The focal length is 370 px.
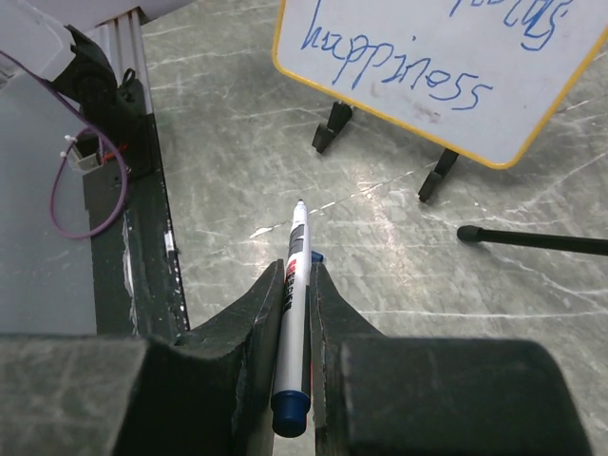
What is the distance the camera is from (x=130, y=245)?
0.50m

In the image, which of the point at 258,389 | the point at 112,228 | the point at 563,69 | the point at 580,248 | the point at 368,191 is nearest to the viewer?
the point at 258,389

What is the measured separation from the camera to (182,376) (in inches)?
1.74

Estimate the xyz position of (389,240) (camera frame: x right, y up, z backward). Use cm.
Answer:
(9.0, -1.7, -42.7)

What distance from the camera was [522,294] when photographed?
14.72 inches

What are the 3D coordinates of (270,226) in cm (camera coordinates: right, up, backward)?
(-5.1, 0.0, -46.7)

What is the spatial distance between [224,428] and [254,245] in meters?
0.41

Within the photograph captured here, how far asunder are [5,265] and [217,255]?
33.2 centimetres

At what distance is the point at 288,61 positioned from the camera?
1.414 feet

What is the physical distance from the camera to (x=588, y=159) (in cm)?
41.2

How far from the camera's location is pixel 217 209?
49.5 cm

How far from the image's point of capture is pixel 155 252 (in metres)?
0.49

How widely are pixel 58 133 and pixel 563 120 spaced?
29.43 inches

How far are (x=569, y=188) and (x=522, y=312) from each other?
15.1 cm

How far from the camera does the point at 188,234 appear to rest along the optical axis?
0.49m

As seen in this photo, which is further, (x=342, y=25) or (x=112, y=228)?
(x=112, y=228)

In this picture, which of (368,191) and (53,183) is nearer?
(368,191)

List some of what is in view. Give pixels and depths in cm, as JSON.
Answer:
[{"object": "marker", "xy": [297, 313], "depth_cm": 11.9}]
